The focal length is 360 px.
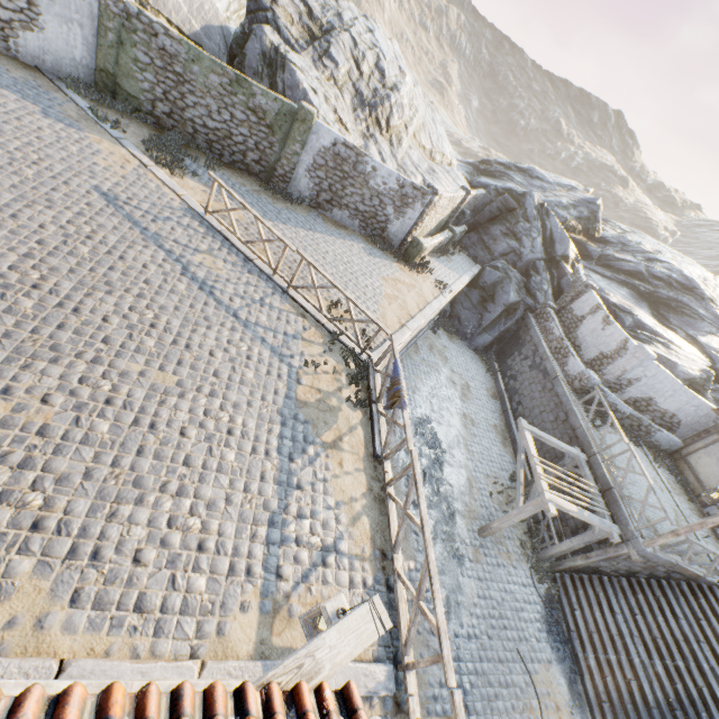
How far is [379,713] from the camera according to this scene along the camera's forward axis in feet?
16.5

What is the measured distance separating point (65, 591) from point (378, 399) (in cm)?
647

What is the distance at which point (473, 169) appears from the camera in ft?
105

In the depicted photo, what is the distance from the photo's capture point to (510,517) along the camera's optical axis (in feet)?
38.3

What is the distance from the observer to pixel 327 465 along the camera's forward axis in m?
7.30

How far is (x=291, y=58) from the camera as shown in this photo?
1479cm

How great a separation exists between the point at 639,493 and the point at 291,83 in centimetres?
2101

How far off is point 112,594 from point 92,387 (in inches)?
126

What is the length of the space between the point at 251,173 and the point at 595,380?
56.5 ft

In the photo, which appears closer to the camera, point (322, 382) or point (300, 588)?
point (300, 588)

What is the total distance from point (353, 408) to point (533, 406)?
498 inches

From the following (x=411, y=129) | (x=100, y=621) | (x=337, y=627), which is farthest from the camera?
(x=411, y=129)

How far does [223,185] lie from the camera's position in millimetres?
10203

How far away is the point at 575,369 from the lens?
17.0 meters

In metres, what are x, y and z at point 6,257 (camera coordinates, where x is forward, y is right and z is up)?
(6.73, -6.61, 1.90)

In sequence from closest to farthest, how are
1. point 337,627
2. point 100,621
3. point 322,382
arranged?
1. point 337,627
2. point 100,621
3. point 322,382

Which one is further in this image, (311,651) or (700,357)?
(700,357)

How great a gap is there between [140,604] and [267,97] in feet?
48.9

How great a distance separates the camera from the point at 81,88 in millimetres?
11867

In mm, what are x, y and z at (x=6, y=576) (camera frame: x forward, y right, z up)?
(4113, -4043, -2487)

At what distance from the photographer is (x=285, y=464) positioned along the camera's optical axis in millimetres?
6844

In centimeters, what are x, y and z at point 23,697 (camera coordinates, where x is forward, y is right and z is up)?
(184, -172, -172)

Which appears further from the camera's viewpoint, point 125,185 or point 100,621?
point 125,185
